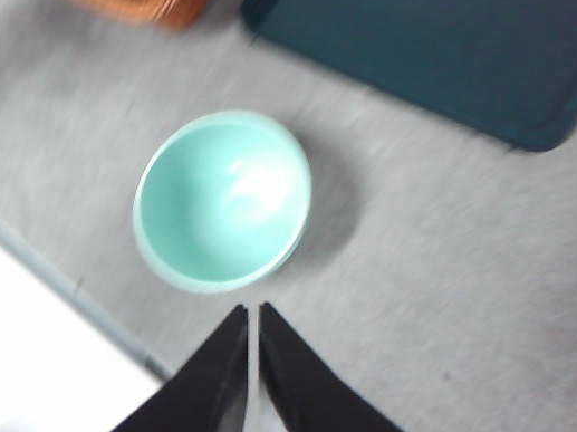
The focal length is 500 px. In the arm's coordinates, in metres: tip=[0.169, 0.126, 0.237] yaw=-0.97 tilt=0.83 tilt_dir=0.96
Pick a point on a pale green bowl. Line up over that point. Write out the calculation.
Pale green bowl: at (223, 195)
Where the gripper would land: (374, 376)
Error right in the picture ≈ -0.100 m
Error up in the picture ≈ 0.129 m
Picture right, in the arm's axes = (cos(yaw), sin(yaw)) = (cos(-0.97), sin(-0.97)) = (0.565, -0.825)
Picture up, in the arm's axes = (-sin(yaw), cos(yaw)) = (0.825, 0.565)
Move = error right × picture right + error up × picture up = -0.100 × (0.565, -0.825) + 0.129 × (0.825, 0.565) = (0.050, 0.155) m
Target = tip + move = (0.169, 0.126) + (0.050, 0.155) = (0.219, 0.281) m
Length of the move = √(0.050² + 0.155²) = 0.163 m
Lined up before moving (within 0.02 m)? 0.163 ≥ 0.02, so no
